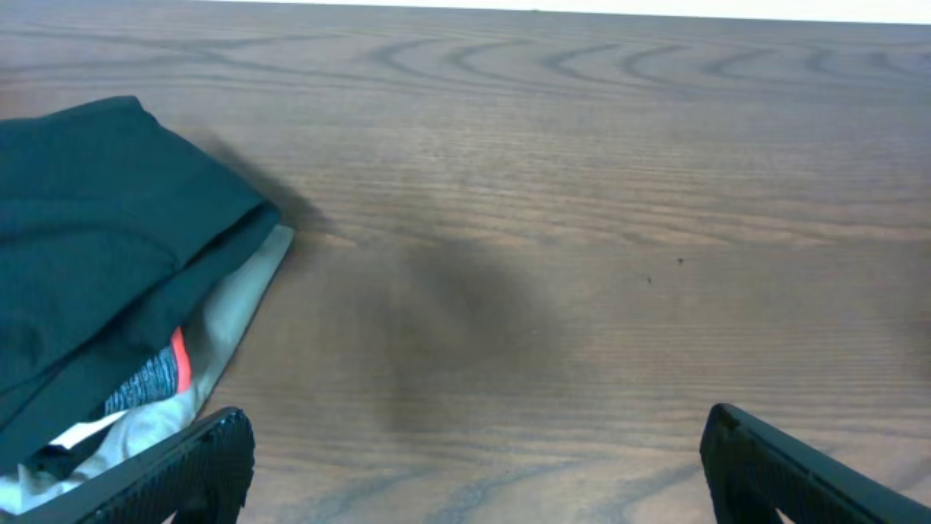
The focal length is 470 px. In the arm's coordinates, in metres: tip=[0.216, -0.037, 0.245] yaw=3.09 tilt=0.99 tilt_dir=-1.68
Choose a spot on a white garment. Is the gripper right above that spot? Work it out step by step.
White garment: at (150, 422)
Where the gripper would land: (437, 505)
Error right in the image ~ -0.185 m
Error up in the image ~ 0.043 m
Image right, in the arm's axes = (cos(yaw), sin(yaw)) = (cos(3.09), sin(3.09)) = (-0.999, 0.052)
Image up, in the arm's axes = (-sin(yaw), cos(yaw)) = (-0.052, -0.999)
Move = error right * image right + error up * image up = -0.185 * (-0.999, 0.052) + 0.043 * (-0.052, -0.999) = (0.183, -0.053) m
Goal = tip + move = (0.216, -0.037) + (0.183, -0.053) = (0.399, -0.090) m
Distance to move = sqrt(0.183**2 + (-0.053)**2) = 0.191 m
Lined up (within 0.02 m)? 0.191 >= 0.02, so no
